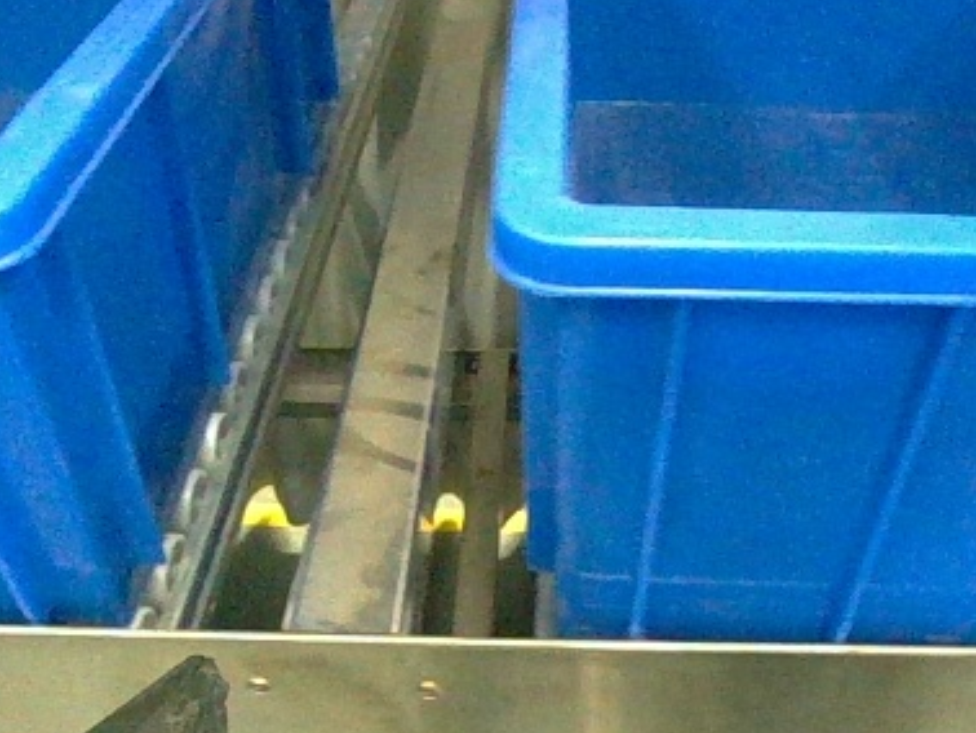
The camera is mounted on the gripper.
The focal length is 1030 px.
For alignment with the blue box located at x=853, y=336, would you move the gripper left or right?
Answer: Right.
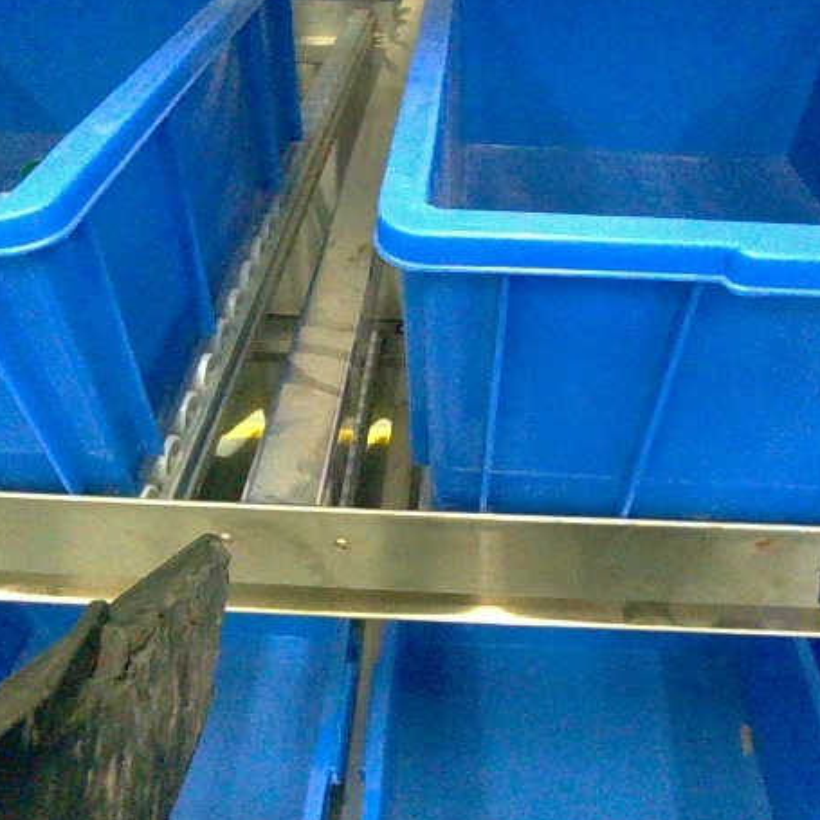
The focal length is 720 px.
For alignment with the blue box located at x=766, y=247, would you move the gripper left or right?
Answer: Right.
